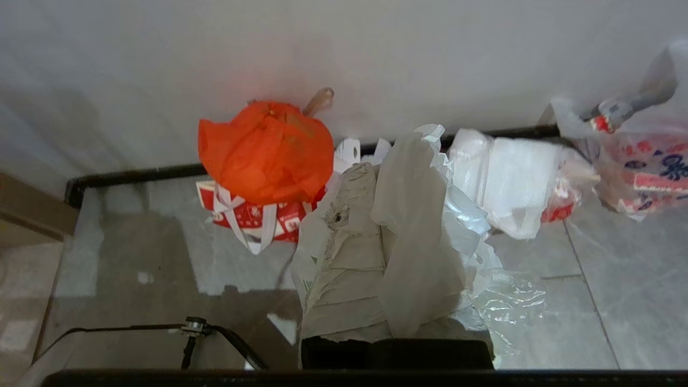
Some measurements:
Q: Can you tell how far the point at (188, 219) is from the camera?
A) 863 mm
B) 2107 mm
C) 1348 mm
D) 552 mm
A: A
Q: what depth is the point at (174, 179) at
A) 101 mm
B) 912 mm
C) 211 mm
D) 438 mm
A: B
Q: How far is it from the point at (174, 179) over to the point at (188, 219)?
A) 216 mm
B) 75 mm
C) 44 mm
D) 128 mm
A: D
